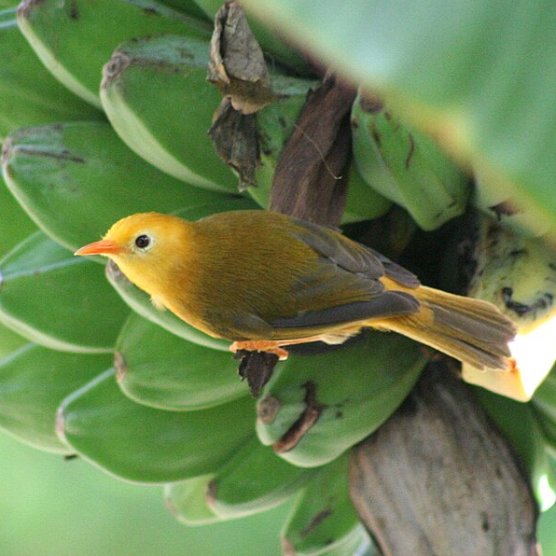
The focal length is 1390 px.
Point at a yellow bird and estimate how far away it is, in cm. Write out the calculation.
Pixel: (292, 284)
Opposite edges: (83, 247), (512, 333)
Size in the image = √((512 - 83)² + (333 - 247)²) = 438 px
Physical size ≈ 13.9 cm
Depth = focal length · physical size / size in the image = 1390 · 13.9 / 438 = 44.1 cm
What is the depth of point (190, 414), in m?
0.45
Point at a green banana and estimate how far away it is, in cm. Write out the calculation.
Pixel: (88, 180)
Opposite edges: (4, 165), (224, 199)
Size in the image = √((224 - 4)² + (199 - 165)²) = 223 px
Physical size ≈ 7.0 cm
Depth = focal length · physical size / size in the image = 1390 · 7.0 / 223 = 43.6 cm
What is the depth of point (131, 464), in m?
0.45
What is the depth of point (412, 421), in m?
0.42
